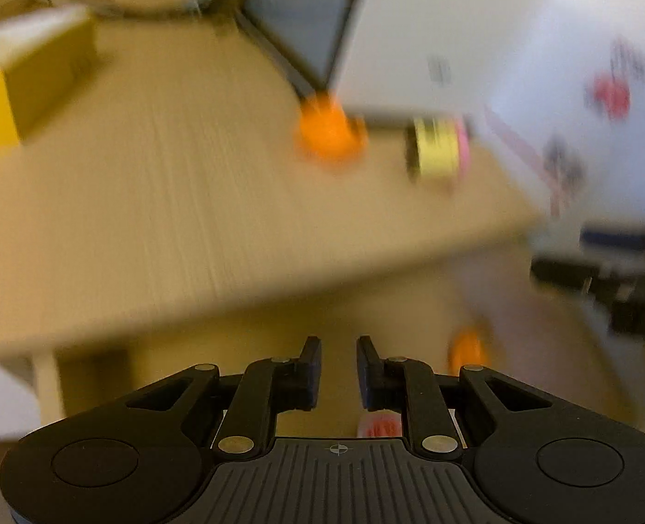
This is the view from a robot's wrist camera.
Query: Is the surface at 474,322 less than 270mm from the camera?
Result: No
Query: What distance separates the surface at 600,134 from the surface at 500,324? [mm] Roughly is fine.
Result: 231mm
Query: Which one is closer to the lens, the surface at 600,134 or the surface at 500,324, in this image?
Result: The surface at 600,134
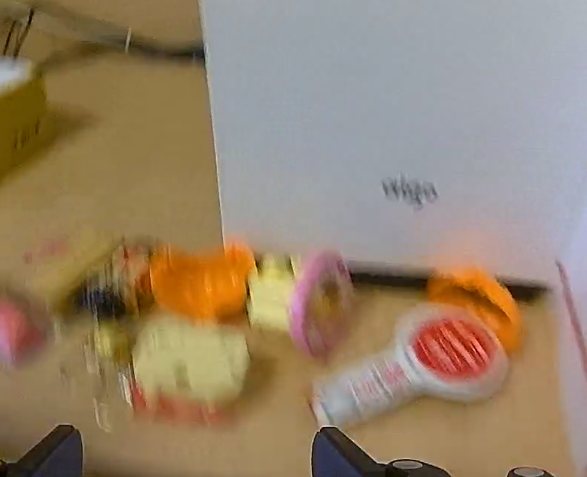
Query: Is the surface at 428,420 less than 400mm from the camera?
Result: Yes
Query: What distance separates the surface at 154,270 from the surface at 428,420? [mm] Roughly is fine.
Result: 175mm
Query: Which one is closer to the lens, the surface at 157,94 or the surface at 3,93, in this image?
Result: The surface at 3,93
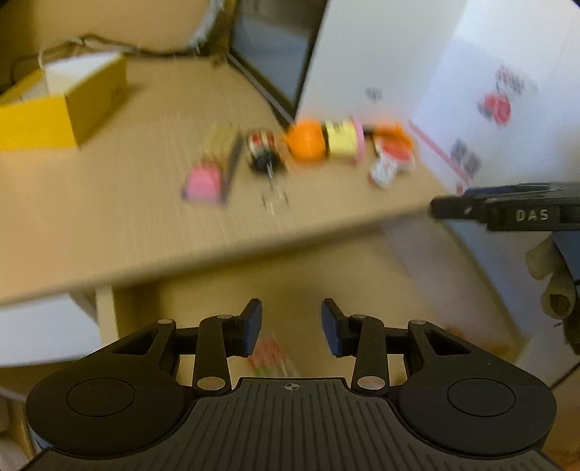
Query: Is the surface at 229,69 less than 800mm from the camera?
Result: Yes
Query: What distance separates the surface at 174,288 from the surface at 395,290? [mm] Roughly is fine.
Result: 301mm
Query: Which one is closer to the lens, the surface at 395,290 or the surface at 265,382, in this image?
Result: The surface at 265,382
